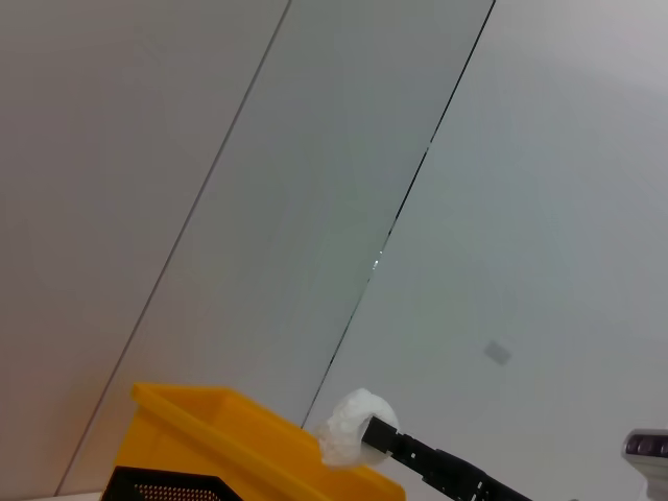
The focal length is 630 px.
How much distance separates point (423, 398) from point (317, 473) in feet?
1.096

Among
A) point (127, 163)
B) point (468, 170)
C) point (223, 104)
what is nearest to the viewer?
point (127, 163)

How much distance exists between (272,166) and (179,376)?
0.217 m

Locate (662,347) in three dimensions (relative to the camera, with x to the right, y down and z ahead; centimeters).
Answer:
(39.3, 11.0, 75.3)

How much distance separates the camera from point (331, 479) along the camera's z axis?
0.527 metres

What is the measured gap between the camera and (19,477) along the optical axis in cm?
47.7

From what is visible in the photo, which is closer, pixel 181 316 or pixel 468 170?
pixel 181 316

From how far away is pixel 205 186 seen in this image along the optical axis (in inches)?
21.02

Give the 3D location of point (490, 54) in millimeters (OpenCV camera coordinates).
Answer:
(231, -281, 907)

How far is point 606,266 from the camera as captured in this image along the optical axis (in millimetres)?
791

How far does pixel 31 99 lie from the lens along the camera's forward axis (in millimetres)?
379

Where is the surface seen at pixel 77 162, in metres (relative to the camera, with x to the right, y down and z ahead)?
(-0.163, -0.060, 0.420)

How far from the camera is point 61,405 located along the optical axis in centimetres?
48.6

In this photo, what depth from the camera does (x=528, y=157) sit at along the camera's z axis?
85.5 centimetres

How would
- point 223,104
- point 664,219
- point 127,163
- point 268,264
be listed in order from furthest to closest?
point 664,219 > point 268,264 > point 223,104 > point 127,163

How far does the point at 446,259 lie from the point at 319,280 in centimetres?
19.6

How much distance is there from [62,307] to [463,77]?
2.183ft

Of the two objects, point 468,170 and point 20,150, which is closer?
point 20,150

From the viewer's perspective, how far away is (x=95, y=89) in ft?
1.352

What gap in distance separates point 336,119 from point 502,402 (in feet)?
1.350

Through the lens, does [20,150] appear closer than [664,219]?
Yes

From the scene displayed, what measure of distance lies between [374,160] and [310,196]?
133 millimetres

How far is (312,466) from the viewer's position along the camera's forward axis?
0.535m
